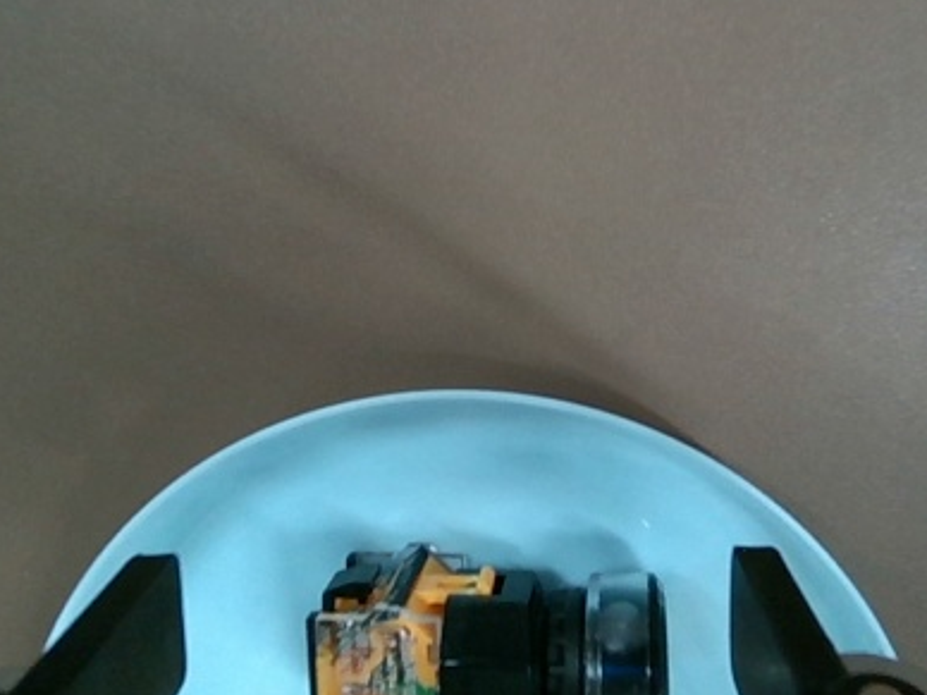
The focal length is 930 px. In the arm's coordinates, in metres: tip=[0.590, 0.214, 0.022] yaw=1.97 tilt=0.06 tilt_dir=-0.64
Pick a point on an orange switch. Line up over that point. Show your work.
Orange switch: pixel (493, 677)
Spot straight below the gripper: (479, 498)
Offset right in the picture ≈ 0.004 m
Offset up in the picture ≈ -0.020 m
Picture right, in the arm's axes = (cos(yaw), sin(yaw)) = (cos(1.97), sin(1.97)) = (-0.389, 0.921)
Picture up, in the arm's axes = (-sin(yaw), cos(yaw)) = (-0.921, -0.389)
Move = offset right × picture right + offset up × picture up = 0.004 × (-0.389, 0.921) + (-0.020) × (-0.921, -0.389) = (0.017, 0.011) m
Goal = tip + move = (0.590, 0.214) + (0.017, 0.011) = (0.607, 0.225) m
Length of the move = √(0.017² + 0.011²) = 0.02025 m
Lined up already (within 0.02 m)? 0.02025 ≥ 0.02, so no
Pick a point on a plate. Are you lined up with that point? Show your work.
Plate: pixel (538, 474)
Spot straight below the gripper: (479, 498)
Offset right in the picture ≈ 0.012 m
Offset up in the picture ≈ 0.006 m
Picture right, in the arm's axes = (cos(yaw), sin(yaw)) = (cos(1.97), sin(1.97)) = (-0.389, 0.921)
Picture up, in the arm's axes = (-sin(yaw), cos(yaw)) = (-0.921, -0.389)
Move = offset right × picture right + offset up × picture up = 0.012 × (-0.389, 0.921) + 0.006 × (-0.921, -0.389) = (-0.010, 0.009) m
Goal = tip + move = (0.590, 0.214) + (-0.010, 0.009) = (0.580, 0.223) m
Length of the move = √((-0.010)² + 0.009²) = 0.013 m
Lined up (within 0.02 m)? 0.013 < 0.02, so yes
